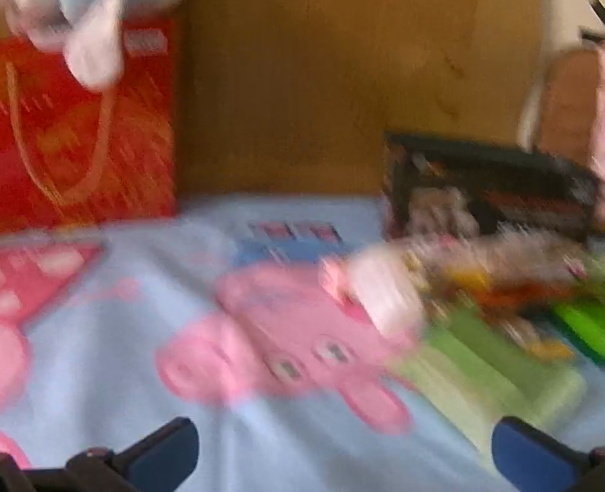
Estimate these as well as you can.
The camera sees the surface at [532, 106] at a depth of 54.1 centimeters.
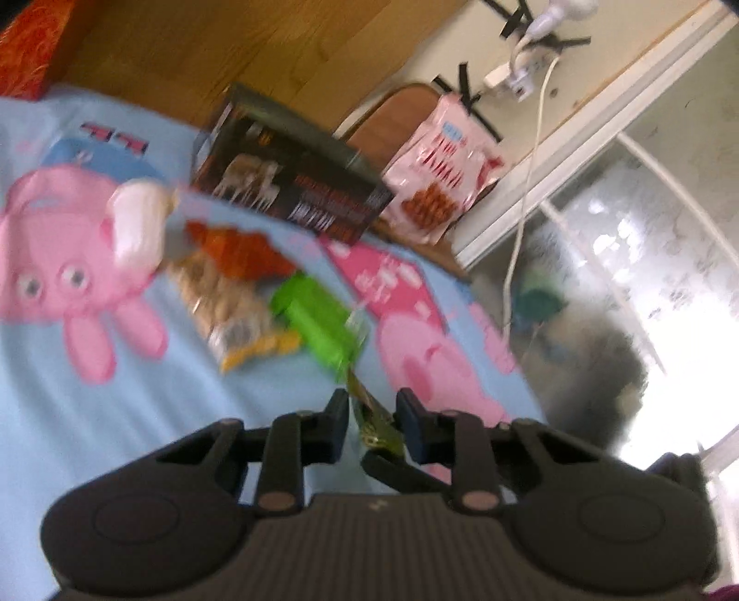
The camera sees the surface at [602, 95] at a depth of 54.3 centimeters.
